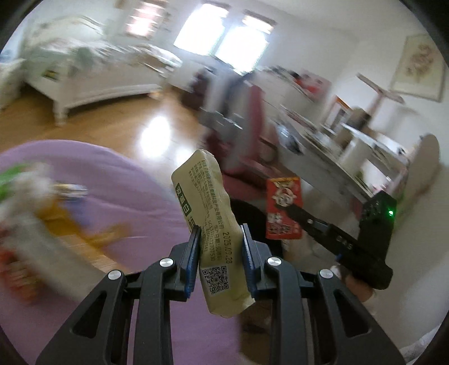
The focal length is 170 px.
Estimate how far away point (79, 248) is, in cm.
15.0
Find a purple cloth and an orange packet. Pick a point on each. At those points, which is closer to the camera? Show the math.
Purple cloth: pixel (122, 193), depth ≈ 24.2 cm
Orange packet: pixel (283, 190), depth ≈ 18.1 cm
Depths: 18.1 < 24.2
Closer: orange packet
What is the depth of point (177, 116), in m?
2.211
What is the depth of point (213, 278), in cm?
9.6
